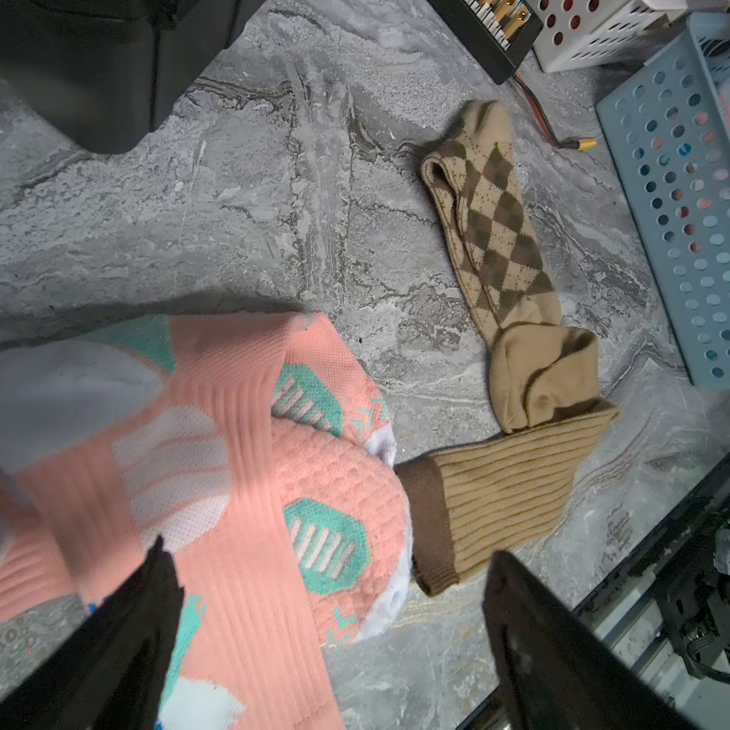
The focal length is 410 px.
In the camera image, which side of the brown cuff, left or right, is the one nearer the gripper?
left
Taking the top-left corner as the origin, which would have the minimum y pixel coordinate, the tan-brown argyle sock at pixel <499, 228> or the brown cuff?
the tan-brown argyle sock
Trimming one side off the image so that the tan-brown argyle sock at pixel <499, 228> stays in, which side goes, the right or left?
left
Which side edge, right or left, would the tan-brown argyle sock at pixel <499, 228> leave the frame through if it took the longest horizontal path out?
left
